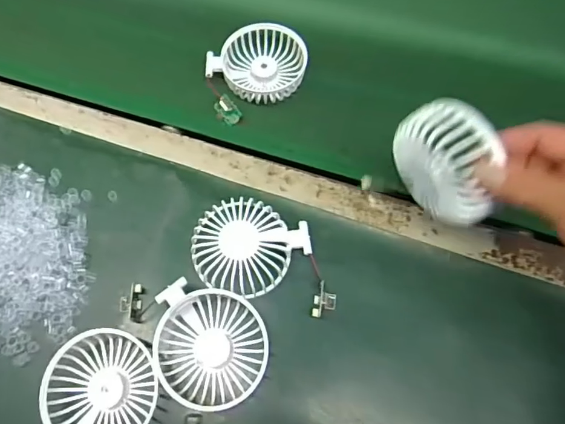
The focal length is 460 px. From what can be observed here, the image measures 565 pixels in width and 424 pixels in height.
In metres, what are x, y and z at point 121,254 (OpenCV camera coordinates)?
(-0.150, 0.039, 0.418)

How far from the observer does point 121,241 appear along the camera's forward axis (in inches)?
16.60

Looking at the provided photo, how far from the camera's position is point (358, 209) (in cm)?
44.8

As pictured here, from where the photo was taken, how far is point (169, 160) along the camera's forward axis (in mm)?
453

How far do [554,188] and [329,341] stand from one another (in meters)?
0.210

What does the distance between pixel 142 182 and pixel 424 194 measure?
0.259 m

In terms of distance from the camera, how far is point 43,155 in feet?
1.480

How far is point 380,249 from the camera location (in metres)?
0.431

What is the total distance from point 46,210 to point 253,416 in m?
0.264

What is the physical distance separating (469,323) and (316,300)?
0.125m

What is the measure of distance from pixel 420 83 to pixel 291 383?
1.605 feet

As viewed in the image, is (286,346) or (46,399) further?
(286,346)

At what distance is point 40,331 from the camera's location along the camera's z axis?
0.393 meters

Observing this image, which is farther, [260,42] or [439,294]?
[260,42]

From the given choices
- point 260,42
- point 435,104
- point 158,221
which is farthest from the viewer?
point 260,42

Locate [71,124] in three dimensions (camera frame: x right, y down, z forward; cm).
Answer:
(-22.6, -9.4, 47.1)

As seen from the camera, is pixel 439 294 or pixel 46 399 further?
pixel 439 294

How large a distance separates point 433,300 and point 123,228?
11.25 inches

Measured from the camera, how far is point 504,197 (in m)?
0.318

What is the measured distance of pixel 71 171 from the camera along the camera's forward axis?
44.6 centimetres

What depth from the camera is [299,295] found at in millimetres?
418

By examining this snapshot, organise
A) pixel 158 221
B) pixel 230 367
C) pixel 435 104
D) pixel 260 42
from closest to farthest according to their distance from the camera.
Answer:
pixel 435 104 < pixel 230 367 < pixel 158 221 < pixel 260 42

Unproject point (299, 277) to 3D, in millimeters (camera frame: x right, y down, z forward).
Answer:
(14, 58, 420)
